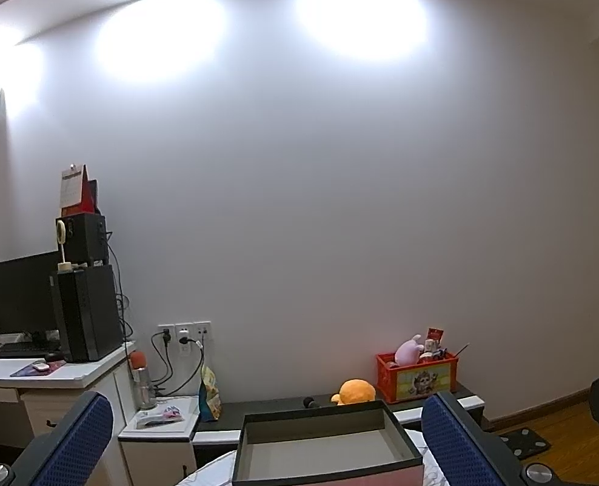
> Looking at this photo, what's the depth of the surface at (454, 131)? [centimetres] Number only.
170.0
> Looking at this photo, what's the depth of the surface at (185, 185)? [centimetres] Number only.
159.5
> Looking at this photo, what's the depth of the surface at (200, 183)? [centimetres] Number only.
160.0
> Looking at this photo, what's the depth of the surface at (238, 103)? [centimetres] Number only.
162.6
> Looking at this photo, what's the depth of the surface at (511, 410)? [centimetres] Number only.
167.8
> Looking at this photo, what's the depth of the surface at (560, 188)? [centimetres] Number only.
173.9
